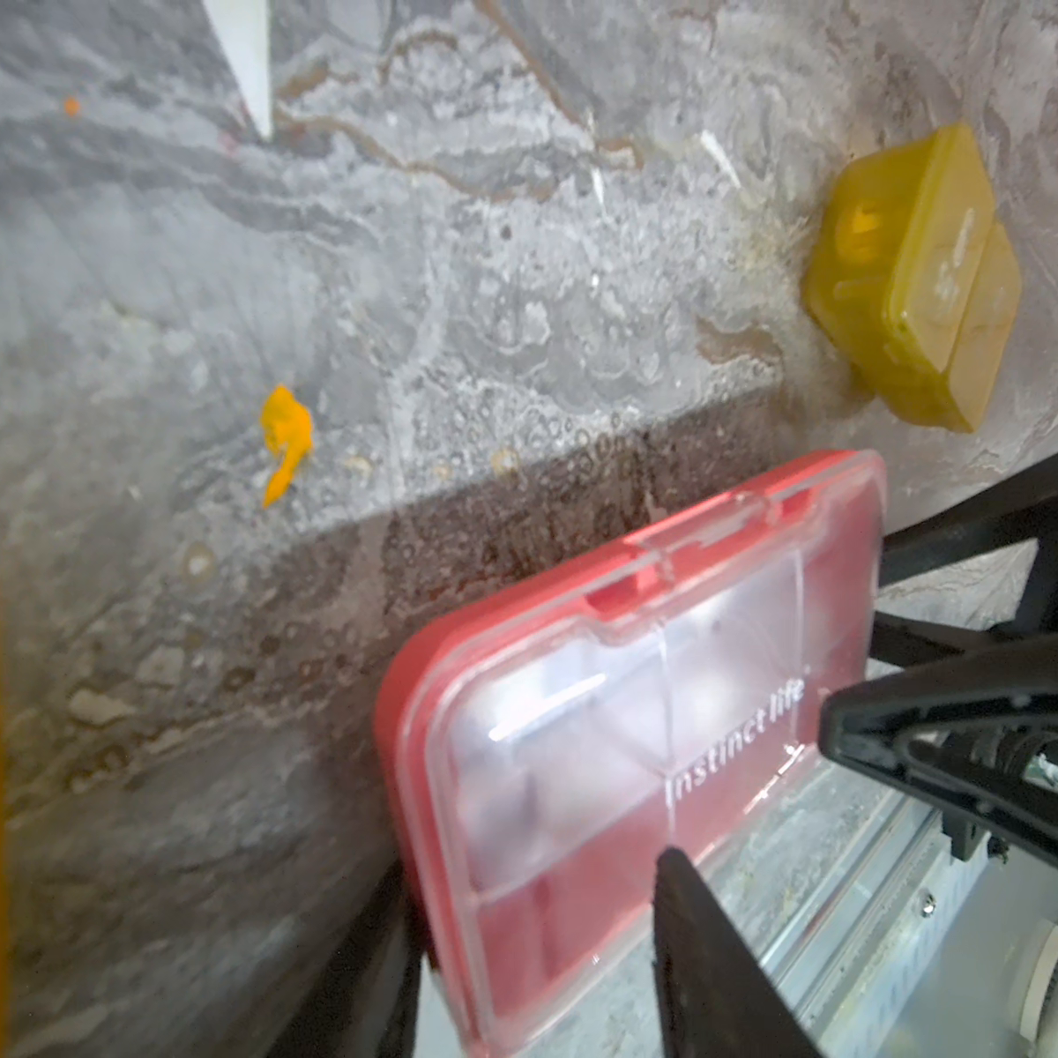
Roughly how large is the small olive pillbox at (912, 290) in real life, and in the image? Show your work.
Real size ≈ 6.3 cm
Opposite edges: (868, 155), (958, 431)
Size in pixels = √((958 - 868)² + (431 - 155)²) = 290 px
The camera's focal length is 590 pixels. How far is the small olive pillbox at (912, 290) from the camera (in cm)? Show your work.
Depth = focal length × real size / size in pixels = 590 × 6.3 / 290 = 12.8 cm
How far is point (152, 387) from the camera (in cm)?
6.4
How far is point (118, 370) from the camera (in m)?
0.062
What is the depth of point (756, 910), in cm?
17.5
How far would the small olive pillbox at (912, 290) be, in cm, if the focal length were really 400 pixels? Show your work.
Depth = focal length × real size / size in pixels = 400 × 6.3 / 290 = 8.7 cm
